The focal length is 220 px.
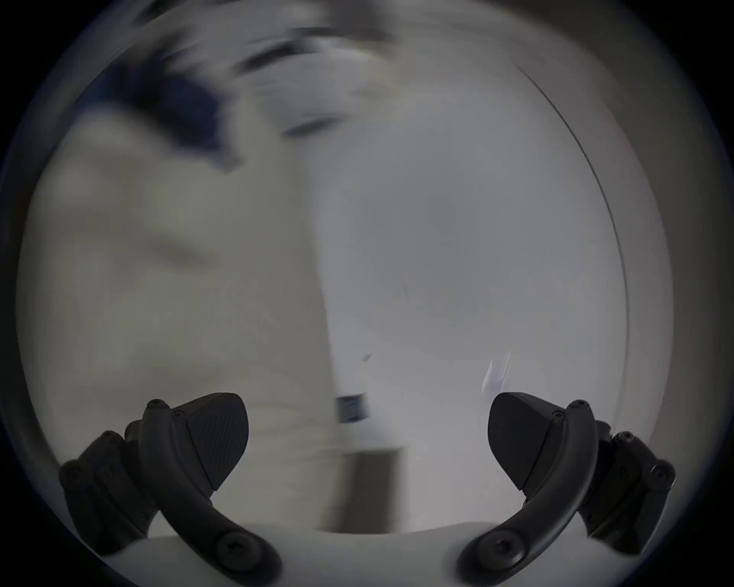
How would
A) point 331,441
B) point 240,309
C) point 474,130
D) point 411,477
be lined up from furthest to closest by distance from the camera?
point 474,130 > point 411,477 > point 331,441 > point 240,309

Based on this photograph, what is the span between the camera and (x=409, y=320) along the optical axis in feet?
3.978

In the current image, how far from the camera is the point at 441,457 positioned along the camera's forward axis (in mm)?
1141

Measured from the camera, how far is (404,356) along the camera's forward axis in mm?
1202

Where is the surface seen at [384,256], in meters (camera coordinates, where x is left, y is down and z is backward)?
(-0.103, -0.217, -1.233)

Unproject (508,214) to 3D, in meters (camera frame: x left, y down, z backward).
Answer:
(-0.968, -0.544, -1.215)

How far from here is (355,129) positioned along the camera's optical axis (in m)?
1.264

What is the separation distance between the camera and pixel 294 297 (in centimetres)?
85.7

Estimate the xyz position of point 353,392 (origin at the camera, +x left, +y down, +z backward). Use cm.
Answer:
(7.7, 58.1, -119.8)

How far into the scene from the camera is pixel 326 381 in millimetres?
1205

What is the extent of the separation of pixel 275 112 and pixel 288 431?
1640 mm

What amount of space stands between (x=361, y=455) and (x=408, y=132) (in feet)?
7.006

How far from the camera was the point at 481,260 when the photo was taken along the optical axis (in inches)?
47.77

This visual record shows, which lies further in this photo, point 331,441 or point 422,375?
point 422,375

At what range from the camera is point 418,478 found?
3.710 feet

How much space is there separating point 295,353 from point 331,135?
1439 mm

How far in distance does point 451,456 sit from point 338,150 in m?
2.225

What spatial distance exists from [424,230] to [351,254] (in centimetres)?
45.9

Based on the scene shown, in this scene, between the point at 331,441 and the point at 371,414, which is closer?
the point at 331,441

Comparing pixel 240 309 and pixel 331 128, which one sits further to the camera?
pixel 331 128

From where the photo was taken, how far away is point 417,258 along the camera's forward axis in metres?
1.228

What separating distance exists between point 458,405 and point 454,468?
1.775 feet

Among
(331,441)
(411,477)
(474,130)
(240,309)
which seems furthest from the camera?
(474,130)
